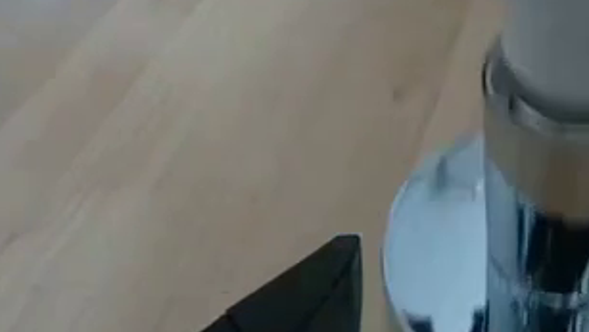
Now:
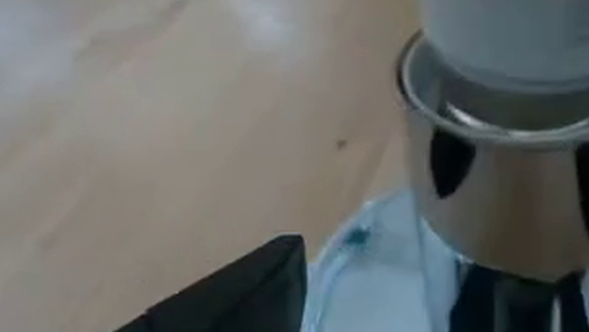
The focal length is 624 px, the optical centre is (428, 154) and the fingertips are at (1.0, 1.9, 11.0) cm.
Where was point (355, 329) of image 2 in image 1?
[428, 247]
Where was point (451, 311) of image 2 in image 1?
[508, 241]
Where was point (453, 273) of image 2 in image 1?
[514, 214]
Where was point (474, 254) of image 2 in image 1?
[531, 201]
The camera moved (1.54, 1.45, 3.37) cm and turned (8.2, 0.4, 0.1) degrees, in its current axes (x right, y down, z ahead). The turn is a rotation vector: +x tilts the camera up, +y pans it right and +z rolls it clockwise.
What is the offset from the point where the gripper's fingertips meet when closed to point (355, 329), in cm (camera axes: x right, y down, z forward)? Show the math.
Match in image 1: (428, 247)
Lens distortion: small
With the camera's turn undone = (428, 247) rotated by (-8.2, -0.4, -0.1) degrees = (424, 341)
Shift in x = 424 − 355 = 69 px
Pixels from centre = 424 − 428 = -4 px
Depth = (focal length × move right − pixels from centre × move ahead) / shift = (624 × 1.54 − (-4) × 3.37) / 69 = (960.96 − (-13.48)) / 69 = 974.44 / 69 = 14.1 cm
Right of the camera = (x − centre x) × depth / focal length = (355 − 428) × 14.1 / 624 = -1.6 cm
Down from the camera = (y − centre y) × depth / focal length = (329 − 154) × 14.1 / 624 = 4.0 cm
Offset = (right, down, depth) − fingertips = (-1.6, 4.0, 14.1) − (1.0, 1.9, 11.0) = (-2.6, 2.1, 3.1) cm
Between the fingers? no
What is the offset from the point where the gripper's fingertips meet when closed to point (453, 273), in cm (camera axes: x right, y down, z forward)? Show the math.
Match in image 1: (514, 214)
Lens distortion: small
With the camera's turn undone = (514, 214) rotated by (-8.2, -0.4, -0.1) degrees = (512, 306)
Shift in x = 512 − 453 = 59 px
Pixels from centre = 512 − 428 = 84 px
Depth = (focal length × move right − pixels from centre × move ahead) / shift = (624 × 1.54 − 84 × 3.37) / 59 = (960.96 − 283.08) / 59 = 677.88 / 59 = 11.5 cm
Right of the camera = (x − centre x) × depth / focal length = (453 − 428) × 11.5 / 624 = 0.5 cm
Down from the camera = (y − centre y) × depth / focal length = (273 − 154) × 11.5 / 624 = 2.2 cm
Offset = (right, down, depth) − fingertips = (0.5, 2.2, 11.5) − (1.0, 1.9, 11.0) = (-0.5, 0.3, 0.5) cm
Between the fingers? yes
